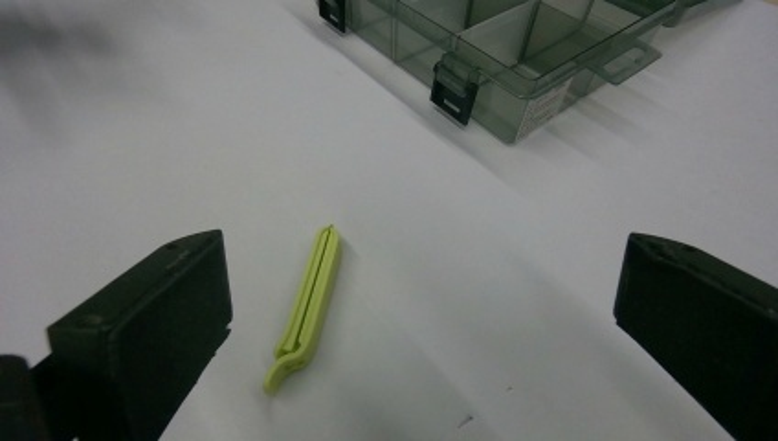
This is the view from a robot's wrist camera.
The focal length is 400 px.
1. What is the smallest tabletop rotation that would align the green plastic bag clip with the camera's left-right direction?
approx. 77 degrees
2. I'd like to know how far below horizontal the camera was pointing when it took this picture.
approx. 54 degrees
